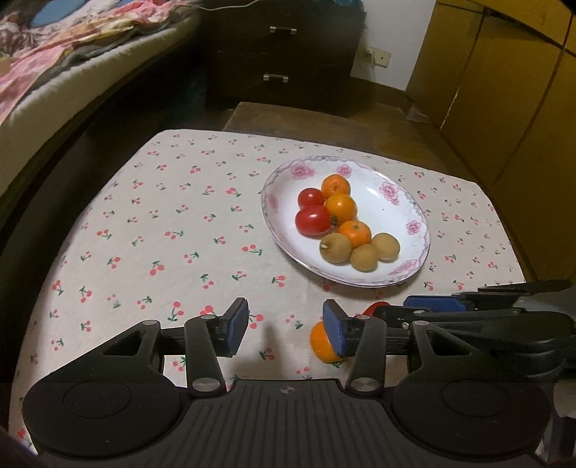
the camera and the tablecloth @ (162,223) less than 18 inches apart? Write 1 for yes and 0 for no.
1
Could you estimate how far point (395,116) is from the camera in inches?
49.2 inches
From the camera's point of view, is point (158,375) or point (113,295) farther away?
point (113,295)
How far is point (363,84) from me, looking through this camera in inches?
48.8 inches
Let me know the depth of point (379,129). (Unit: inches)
43.2 inches
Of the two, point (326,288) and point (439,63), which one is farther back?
point (439,63)
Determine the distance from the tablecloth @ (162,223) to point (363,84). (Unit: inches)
54.9 inches
